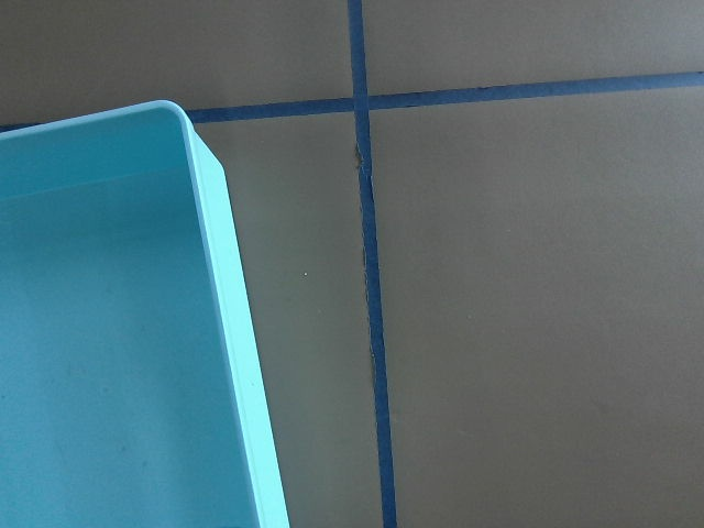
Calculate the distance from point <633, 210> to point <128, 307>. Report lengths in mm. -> approximately 375 mm
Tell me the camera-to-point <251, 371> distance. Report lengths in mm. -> approximately 337 mm
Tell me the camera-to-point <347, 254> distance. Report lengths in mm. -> approximately 373 mm
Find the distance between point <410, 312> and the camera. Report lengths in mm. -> approximately 373 mm
